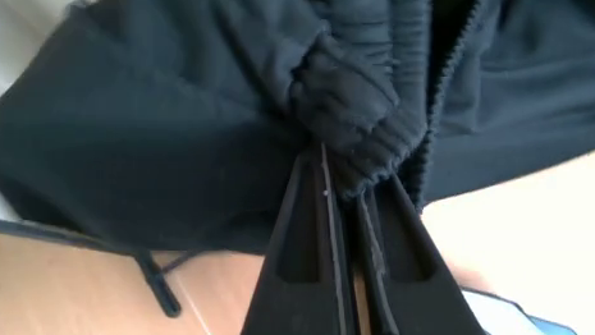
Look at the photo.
**For this image, is the surface at x=218, y=330 less than 60 cm away from the camera?**
Nope

**What's the z-distance of the surface at x=549, y=239 from the camera, in cm?**
116.2 cm

**Quick one: depth of the surface at x=490, y=223, in cm?**
118.9 cm

**What's the distance between the surface at x=471, y=218 and the surface at x=97, y=322, in cm?**
111.8 cm

**Using depth, how far is the surface at x=218, y=330 from the surface at x=538, y=224, in cm?**
95.7 cm

**The surface at x=490, y=223 to the surface at x=97, y=296, how far, in cm?**
116.2 cm

**depth from camera for the surface at x=97, y=322
Use cm.**
119.8 cm

**Under 300 cm from the camera, the surface at x=97, y=296?**
Yep

